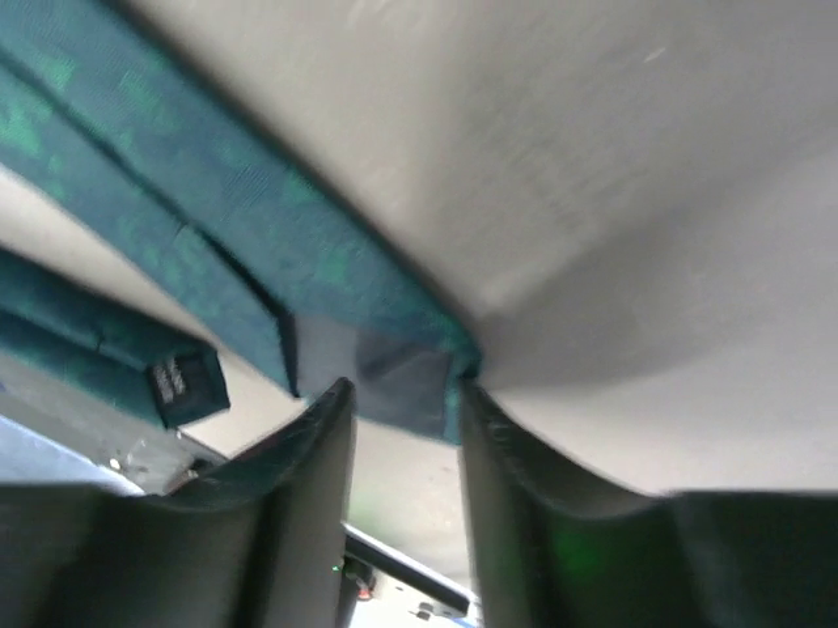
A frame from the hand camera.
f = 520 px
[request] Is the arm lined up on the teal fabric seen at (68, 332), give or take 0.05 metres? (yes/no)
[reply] no
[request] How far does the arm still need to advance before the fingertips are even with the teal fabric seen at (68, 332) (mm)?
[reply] 23 millimetres
